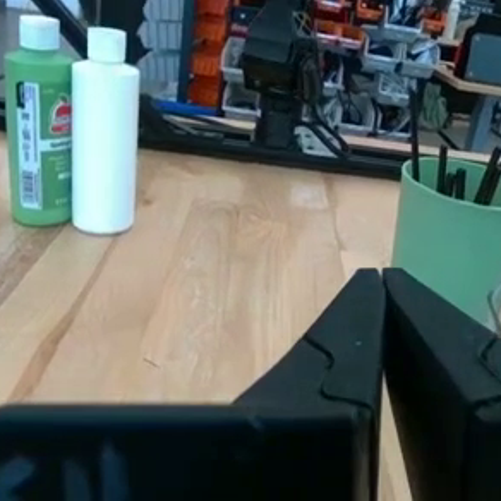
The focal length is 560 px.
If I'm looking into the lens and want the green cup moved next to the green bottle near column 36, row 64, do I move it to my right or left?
Right.
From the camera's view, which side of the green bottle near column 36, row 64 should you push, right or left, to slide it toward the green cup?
Left.
